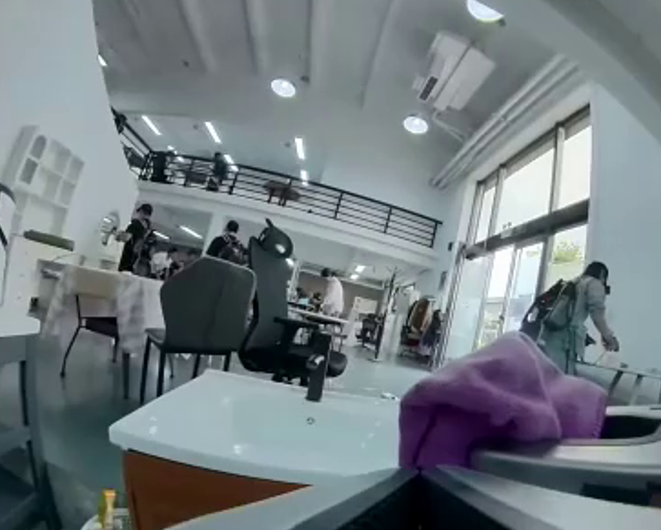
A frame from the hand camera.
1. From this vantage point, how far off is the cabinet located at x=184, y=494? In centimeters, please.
Looks like 33.1 centimeters.
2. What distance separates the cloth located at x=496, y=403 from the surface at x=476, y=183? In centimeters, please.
Looks like 678.2 centimeters.
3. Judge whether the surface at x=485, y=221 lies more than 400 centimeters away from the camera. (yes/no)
Yes
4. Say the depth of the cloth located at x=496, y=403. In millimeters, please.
Roughly 78 millimeters.
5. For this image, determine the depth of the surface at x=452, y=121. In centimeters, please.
Close to 517.7 centimeters.
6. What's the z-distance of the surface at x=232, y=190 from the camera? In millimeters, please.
That's 6635 millimeters.
